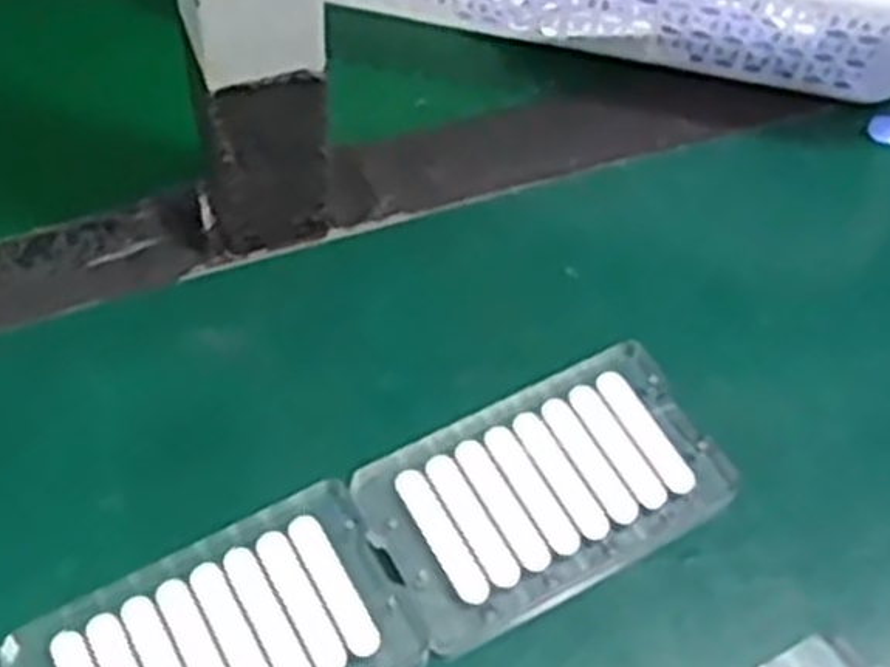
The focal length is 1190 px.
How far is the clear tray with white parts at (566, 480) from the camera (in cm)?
41.7
